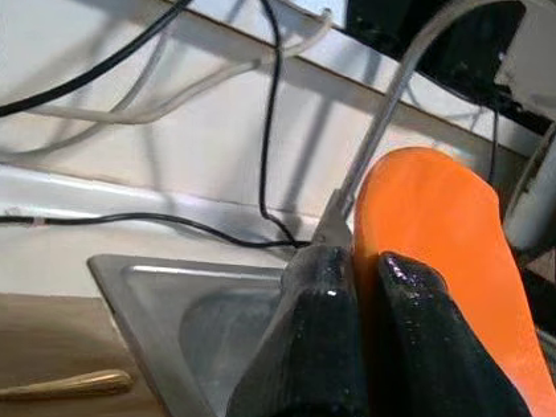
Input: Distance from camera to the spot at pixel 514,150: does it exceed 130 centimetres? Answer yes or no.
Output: No.
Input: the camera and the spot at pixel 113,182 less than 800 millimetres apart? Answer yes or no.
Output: Yes.
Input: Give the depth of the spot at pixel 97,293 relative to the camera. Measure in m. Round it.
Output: Roughly 0.40 metres from the viewpoint.
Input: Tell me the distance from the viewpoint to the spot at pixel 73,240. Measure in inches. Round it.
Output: Somewhere near 18 inches.
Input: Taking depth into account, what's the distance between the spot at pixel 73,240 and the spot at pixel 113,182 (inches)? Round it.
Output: 3 inches or so.
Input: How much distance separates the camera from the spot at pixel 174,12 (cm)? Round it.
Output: About 39 centimetres.
